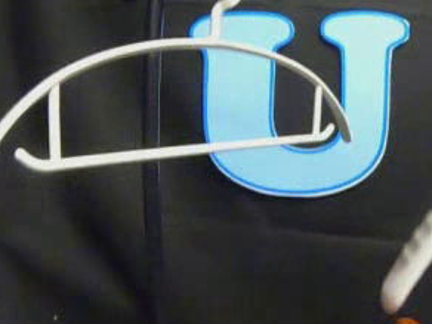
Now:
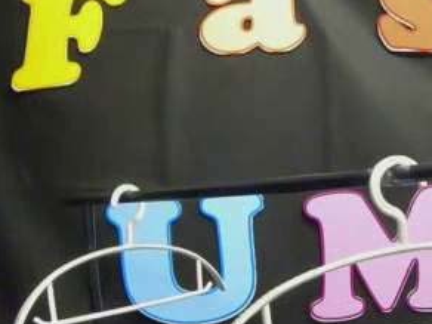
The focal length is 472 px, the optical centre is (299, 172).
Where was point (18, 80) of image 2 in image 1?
out of view
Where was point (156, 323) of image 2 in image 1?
[234, 186]
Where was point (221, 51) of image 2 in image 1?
out of view
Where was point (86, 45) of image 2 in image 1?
out of view
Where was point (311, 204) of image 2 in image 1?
out of view
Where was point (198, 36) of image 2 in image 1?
out of view
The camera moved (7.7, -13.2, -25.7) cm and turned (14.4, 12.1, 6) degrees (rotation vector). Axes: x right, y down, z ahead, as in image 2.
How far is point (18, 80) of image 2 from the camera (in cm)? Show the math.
Match in image 1: out of view, so can't triangulate
Depth ≈ 96.4 cm
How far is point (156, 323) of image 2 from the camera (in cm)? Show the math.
Match in image 1: (234, 186)
Lens distortion: too large to triangulate
Depth ≈ 90.9 cm
